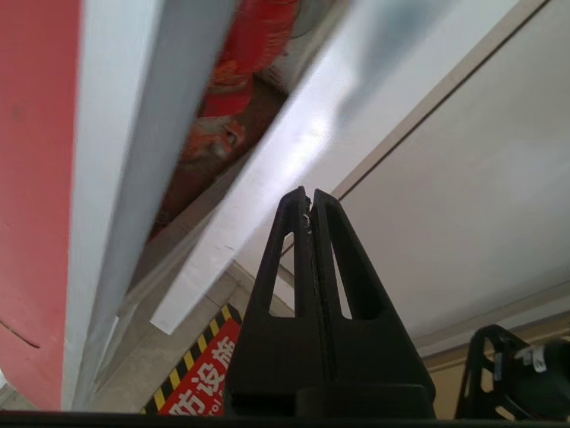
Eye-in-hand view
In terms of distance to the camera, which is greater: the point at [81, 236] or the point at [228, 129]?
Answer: the point at [228, 129]
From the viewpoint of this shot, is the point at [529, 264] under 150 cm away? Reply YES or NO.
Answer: YES
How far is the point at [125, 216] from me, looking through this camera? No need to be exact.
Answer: 19 cm
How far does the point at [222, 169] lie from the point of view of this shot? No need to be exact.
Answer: 47 cm
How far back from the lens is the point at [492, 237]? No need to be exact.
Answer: 92 cm
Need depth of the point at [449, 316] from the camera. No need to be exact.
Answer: 115 cm
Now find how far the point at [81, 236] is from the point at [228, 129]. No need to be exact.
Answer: 28 cm
